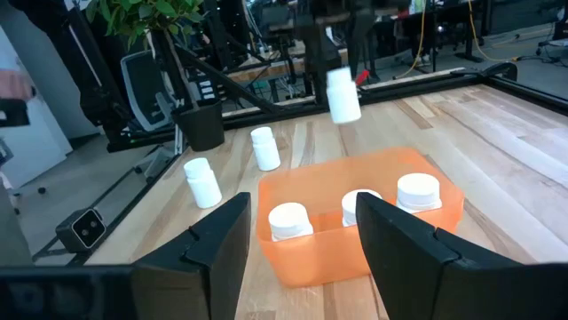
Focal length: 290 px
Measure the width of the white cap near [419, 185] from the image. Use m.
approximately 0.034 m

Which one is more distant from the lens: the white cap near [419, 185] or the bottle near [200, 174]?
the bottle

